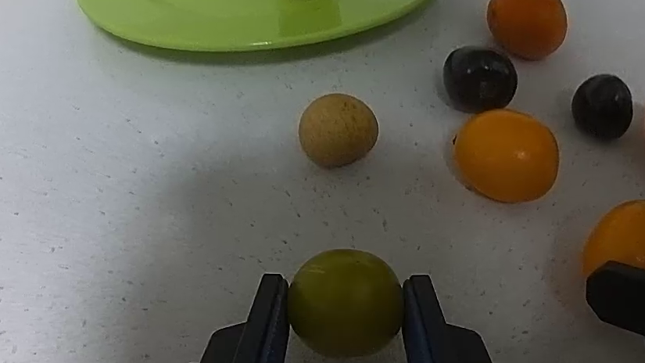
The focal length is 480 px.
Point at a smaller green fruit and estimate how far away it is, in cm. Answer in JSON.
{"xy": [345, 303], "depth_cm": 10.8}
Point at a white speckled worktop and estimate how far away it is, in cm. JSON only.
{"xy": [38, 184], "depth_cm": 16.1}
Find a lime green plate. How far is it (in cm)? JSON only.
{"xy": [195, 4], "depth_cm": 23.0}
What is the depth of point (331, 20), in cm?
20.6
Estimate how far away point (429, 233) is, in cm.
15.7
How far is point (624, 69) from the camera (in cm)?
22.7
